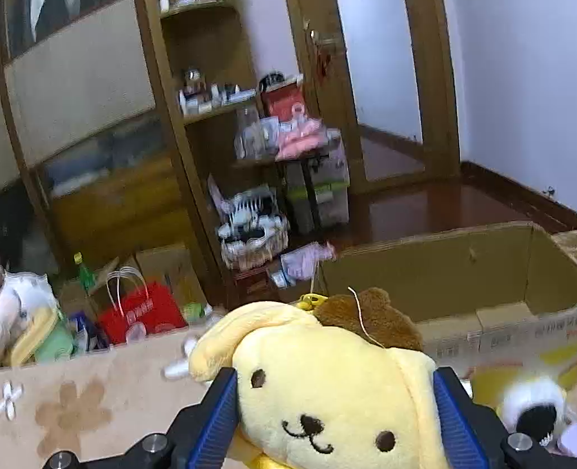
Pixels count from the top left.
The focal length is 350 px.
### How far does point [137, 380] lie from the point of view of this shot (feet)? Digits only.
1.3

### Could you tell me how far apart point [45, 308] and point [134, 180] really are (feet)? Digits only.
2.3

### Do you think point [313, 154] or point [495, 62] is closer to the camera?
point [313, 154]

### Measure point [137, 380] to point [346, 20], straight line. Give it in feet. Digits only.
6.5

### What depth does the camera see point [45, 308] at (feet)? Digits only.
2.4

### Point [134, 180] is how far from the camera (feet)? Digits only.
4.4

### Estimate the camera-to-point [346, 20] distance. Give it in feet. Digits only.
5.5

